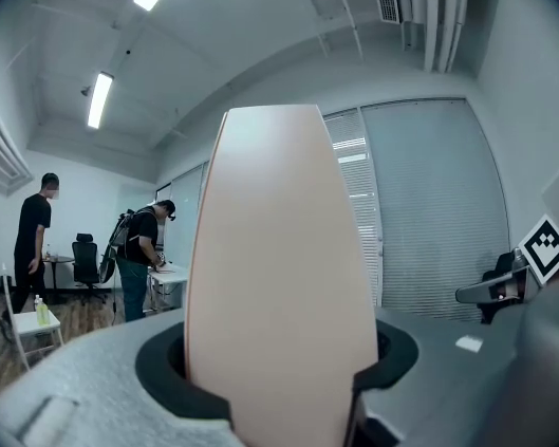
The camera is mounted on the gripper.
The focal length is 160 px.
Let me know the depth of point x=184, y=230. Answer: approximately 2.33 m
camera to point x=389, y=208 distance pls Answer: approximately 1.03 m
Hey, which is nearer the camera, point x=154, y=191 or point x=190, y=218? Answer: point x=190, y=218
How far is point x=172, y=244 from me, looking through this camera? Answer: approximately 2.49 m
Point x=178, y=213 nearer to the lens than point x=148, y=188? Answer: yes
